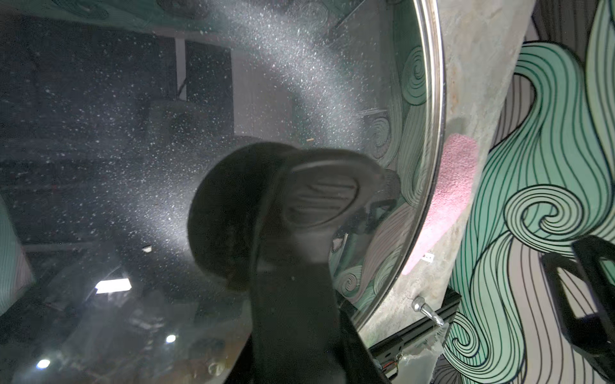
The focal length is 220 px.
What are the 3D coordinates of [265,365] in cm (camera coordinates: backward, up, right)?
(-6.7, -4.9, -1.2)

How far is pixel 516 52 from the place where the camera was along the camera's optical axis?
343mm

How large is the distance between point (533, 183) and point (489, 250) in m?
0.15

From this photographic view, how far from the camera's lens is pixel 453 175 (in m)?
0.28

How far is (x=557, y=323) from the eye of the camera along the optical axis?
0.39 meters

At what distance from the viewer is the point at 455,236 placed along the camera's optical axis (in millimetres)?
418

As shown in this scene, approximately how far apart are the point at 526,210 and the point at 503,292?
0.552ft

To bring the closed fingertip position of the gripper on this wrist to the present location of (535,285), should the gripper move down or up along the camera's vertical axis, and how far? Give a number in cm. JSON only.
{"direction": "down", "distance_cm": 10.9}

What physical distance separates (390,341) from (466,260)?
270 mm

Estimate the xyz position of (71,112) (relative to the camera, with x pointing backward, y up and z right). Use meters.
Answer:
(-0.104, 0.038, -0.111)

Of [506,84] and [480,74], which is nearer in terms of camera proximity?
[480,74]

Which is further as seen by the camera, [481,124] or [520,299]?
[520,299]

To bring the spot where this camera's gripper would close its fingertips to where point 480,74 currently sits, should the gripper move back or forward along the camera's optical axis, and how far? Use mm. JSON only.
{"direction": "forward", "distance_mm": 220}

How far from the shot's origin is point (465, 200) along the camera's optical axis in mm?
282

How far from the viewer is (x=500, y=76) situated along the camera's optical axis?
34.1 centimetres

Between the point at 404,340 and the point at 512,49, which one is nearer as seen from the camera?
the point at 512,49

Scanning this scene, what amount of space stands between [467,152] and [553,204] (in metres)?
0.25

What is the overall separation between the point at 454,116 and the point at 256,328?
0.37 metres

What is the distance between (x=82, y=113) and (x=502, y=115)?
24.20 inches

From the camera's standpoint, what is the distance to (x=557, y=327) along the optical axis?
387 millimetres

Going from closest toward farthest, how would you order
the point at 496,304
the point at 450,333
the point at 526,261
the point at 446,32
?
1. the point at 446,32
2. the point at 526,261
3. the point at 496,304
4. the point at 450,333

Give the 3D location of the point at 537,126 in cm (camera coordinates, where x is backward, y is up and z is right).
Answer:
(-39.0, 11.8, 42.6)

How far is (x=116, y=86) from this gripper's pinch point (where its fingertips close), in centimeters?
14.0

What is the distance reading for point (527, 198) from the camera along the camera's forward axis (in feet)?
1.35

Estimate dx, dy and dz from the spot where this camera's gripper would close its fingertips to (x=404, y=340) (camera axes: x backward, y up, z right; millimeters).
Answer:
(-333, -220, 201)

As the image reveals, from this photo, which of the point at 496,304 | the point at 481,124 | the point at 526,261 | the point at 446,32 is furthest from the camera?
the point at 496,304

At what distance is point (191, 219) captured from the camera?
0.09m
